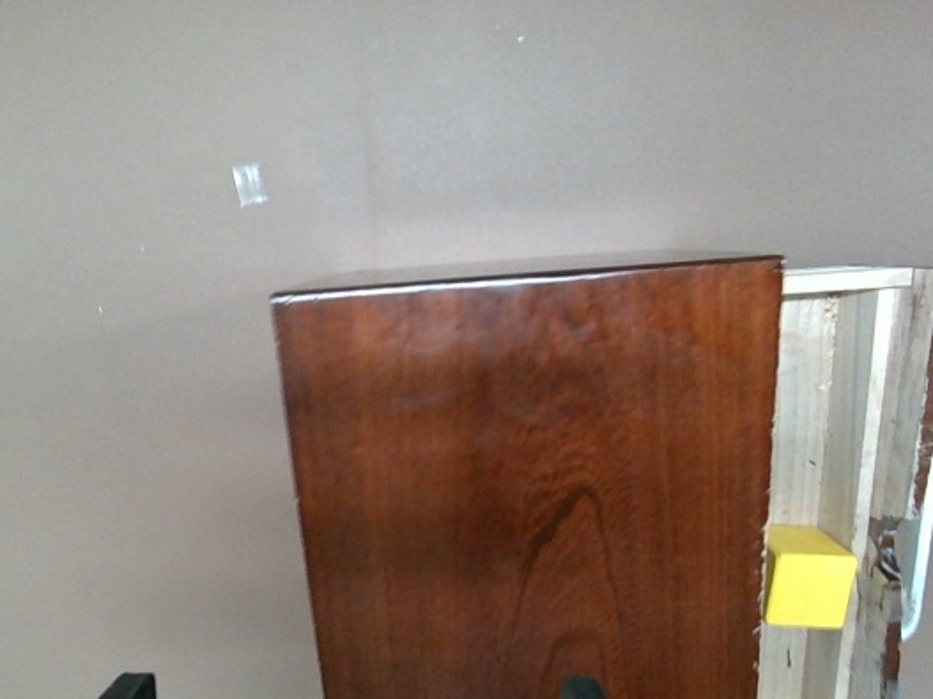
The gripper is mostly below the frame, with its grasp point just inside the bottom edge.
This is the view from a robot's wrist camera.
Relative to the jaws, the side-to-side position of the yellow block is 26.0 cm to the right.
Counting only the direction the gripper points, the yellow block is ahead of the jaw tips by 24.9 cm.
